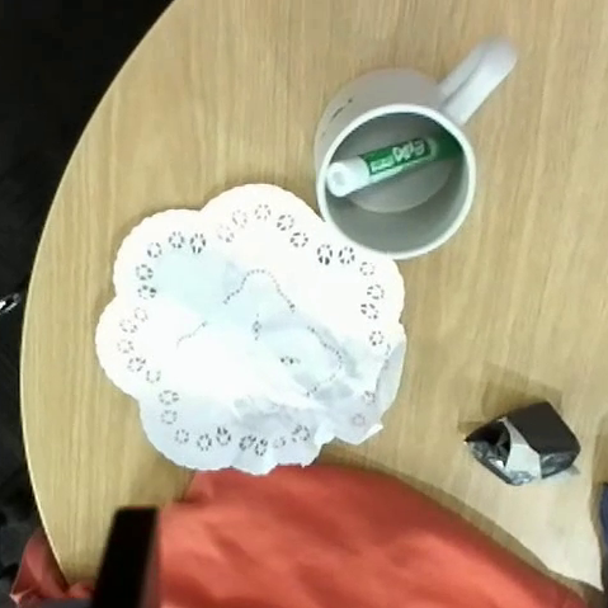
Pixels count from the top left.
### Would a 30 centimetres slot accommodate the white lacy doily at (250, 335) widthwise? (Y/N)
Y

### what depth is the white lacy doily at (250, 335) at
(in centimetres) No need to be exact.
67 centimetres

